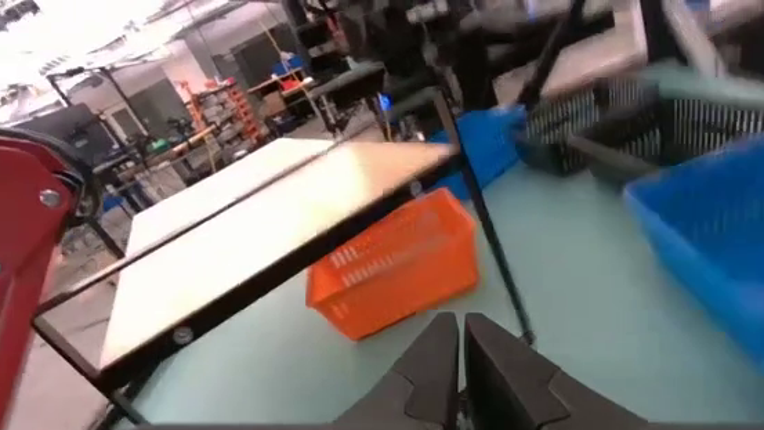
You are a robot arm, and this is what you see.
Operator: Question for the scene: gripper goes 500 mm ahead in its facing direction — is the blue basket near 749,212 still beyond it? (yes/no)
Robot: no
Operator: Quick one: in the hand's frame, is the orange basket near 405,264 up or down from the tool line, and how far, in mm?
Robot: 77 mm down
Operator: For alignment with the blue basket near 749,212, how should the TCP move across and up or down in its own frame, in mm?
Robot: 225 mm right; 25 mm down
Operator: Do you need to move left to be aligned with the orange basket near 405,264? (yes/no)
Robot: yes
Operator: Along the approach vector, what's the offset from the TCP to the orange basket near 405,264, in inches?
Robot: 9.5 in
